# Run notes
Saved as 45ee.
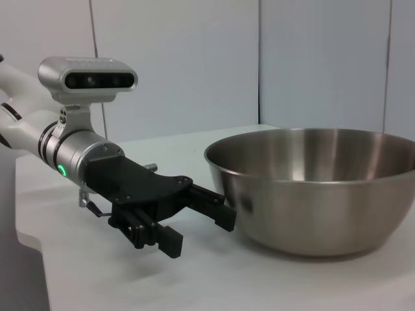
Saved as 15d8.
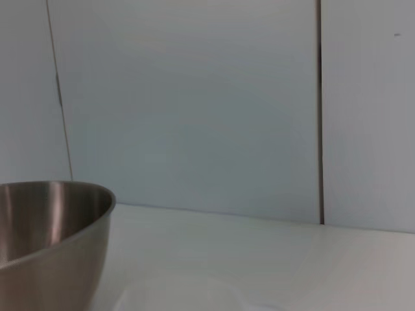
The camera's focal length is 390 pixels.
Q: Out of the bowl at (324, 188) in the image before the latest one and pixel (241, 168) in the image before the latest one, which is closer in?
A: The bowl at (324, 188) in the image before the latest one
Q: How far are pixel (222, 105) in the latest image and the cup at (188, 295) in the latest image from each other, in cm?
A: Roughly 24.9 centimeters
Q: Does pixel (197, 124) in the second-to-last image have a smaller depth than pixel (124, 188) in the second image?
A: No
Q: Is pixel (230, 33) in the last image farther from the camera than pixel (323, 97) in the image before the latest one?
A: No
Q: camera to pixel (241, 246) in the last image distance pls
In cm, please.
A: Roughly 43.6 centimeters
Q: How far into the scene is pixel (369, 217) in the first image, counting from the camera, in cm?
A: Roughly 33.7 centimeters
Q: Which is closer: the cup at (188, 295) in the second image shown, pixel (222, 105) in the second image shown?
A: The cup at (188, 295) in the second image shown
